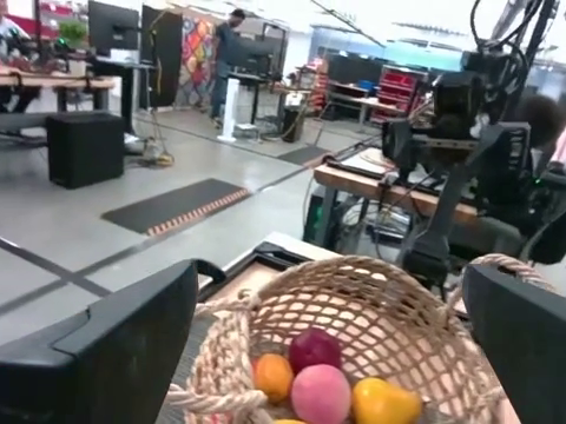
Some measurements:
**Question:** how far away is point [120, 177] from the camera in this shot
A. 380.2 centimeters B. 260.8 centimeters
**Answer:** A

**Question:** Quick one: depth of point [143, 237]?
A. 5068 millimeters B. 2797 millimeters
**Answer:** B

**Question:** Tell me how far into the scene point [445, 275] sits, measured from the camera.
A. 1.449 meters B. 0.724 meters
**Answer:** B

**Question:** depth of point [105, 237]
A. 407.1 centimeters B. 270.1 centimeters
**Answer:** B

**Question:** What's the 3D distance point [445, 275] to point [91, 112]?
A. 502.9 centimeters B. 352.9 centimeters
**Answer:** B

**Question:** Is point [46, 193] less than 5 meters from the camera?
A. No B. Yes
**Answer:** B

